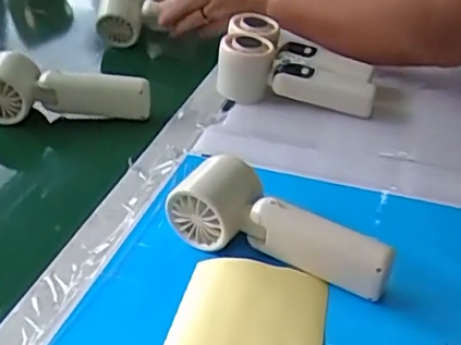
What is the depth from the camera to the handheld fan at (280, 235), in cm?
44.3
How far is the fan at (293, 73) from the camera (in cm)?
63.0
